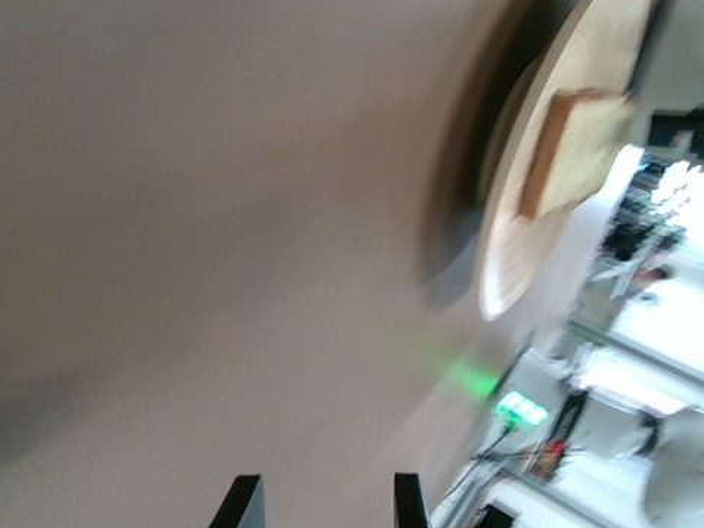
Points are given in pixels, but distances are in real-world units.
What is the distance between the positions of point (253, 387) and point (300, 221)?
0.086 metres

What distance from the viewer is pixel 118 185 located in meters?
0.168

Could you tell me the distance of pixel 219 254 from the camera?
219 millimetres

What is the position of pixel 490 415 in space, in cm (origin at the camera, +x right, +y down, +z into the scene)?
(25.6, 28.0, 103.8)

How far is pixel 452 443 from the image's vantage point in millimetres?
880

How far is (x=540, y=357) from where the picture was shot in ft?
3.537

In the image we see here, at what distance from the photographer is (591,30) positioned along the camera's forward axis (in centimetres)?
41.8

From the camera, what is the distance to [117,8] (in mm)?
147

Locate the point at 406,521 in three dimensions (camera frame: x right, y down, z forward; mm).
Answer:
(13, 60, 129)

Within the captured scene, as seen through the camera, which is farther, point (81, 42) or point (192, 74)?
point (192, 74)

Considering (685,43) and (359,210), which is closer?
(359,210)

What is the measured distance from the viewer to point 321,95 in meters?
0.233

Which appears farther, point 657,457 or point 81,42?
point 657,457

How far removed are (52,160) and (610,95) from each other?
0.444 meters

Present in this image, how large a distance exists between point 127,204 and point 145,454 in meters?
0.111

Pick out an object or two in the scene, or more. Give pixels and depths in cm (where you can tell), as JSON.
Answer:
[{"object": "bread", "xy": [576, 152], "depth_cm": 44.7}, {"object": "plate", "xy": [509, 254]}]

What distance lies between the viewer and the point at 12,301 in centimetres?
15.4

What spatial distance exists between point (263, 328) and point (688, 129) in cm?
48.8
